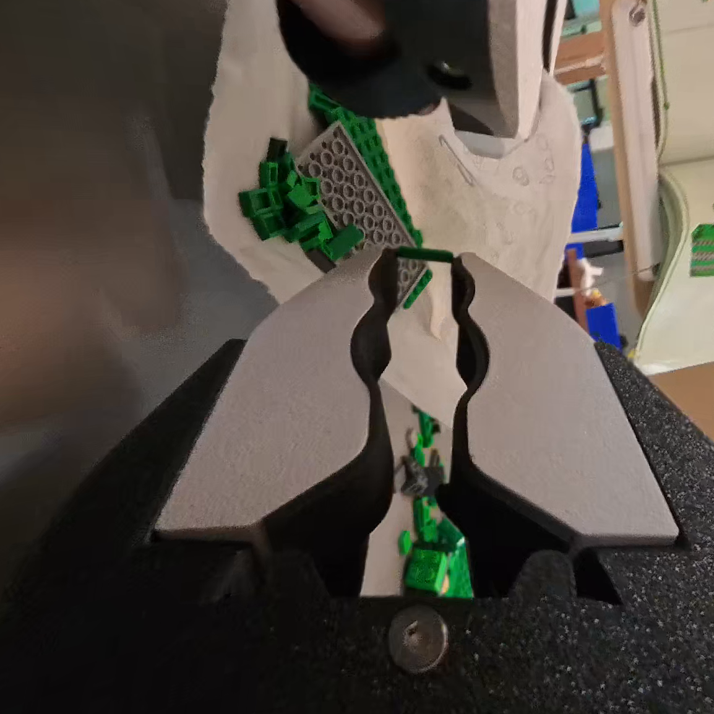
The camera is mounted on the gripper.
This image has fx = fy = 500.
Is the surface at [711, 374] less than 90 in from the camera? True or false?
true
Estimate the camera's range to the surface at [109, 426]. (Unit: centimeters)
Close to 11.7 cm.
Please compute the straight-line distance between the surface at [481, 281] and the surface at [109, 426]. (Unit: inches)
About 3.4 in.
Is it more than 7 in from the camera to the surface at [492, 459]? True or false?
false
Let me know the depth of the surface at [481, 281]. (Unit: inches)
4.2 in or so.
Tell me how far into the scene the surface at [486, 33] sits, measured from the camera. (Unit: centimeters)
About 6.1 cm.
